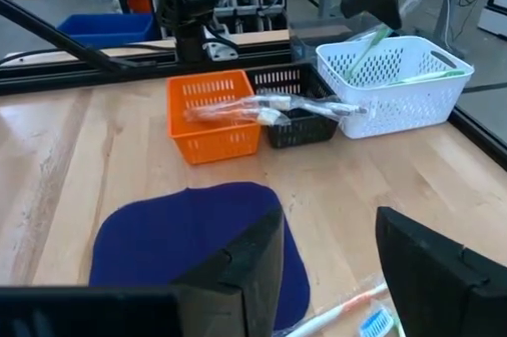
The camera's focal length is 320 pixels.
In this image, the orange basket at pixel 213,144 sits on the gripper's left.
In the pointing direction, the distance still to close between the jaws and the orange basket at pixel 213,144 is 27.8 cm.
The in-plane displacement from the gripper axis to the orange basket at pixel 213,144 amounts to 11.1 cm to the left and 5.8 cm down.
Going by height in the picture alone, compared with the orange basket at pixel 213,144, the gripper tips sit lower.
